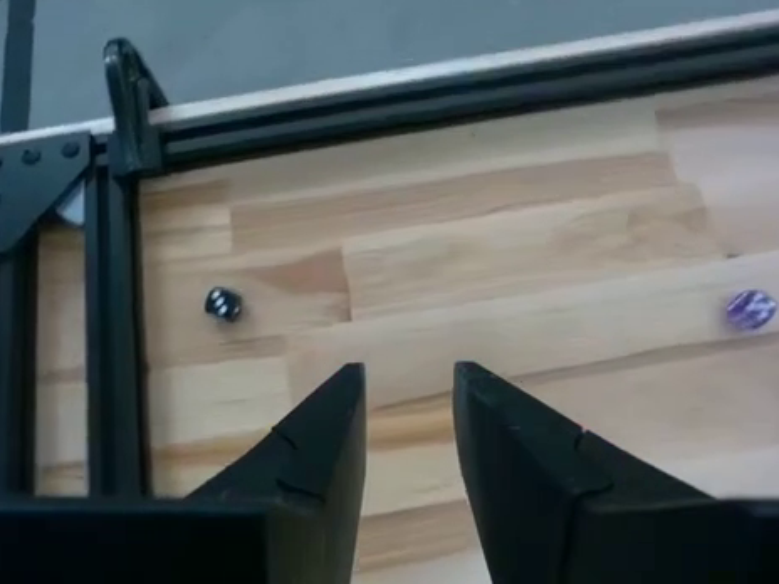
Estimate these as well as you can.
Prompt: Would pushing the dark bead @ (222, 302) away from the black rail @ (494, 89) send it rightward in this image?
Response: no

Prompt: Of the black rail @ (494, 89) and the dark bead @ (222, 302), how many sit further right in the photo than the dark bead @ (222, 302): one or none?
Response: one

